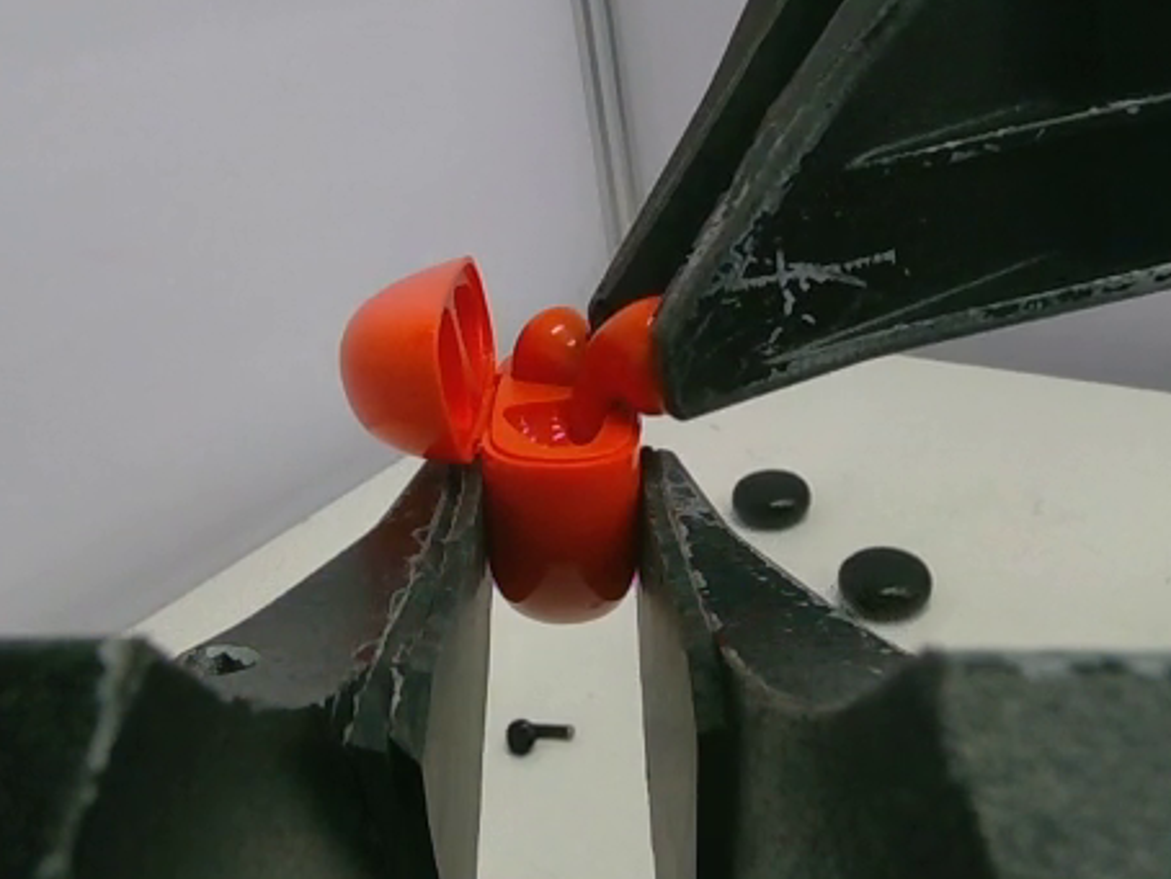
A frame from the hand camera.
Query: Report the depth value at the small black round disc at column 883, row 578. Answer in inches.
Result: The depth is 21.3 in.
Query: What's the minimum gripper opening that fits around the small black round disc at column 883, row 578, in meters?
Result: 0.048 m
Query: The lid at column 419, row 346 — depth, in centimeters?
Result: The camera is 12.4 cm from the lid at column 419, row 346.
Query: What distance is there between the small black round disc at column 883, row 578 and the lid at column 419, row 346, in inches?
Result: It comes to 18.7 in.
